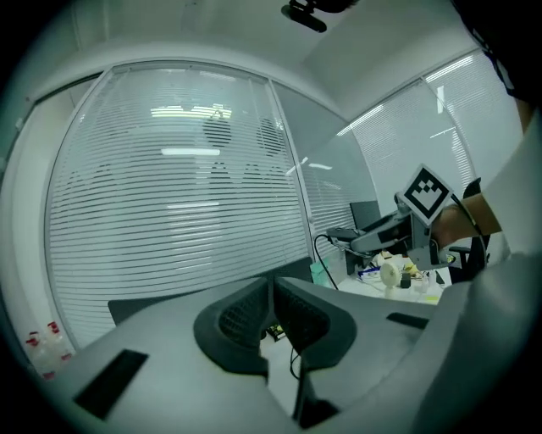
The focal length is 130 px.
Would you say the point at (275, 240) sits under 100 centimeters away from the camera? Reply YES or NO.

YES

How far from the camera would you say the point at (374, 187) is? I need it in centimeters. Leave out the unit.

133.7

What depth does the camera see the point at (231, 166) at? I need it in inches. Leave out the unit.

21.5

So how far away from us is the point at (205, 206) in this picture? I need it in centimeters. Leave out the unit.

45.7

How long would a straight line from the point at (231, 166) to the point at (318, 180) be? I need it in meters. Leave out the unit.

0.561

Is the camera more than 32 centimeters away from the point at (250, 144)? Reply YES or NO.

YES

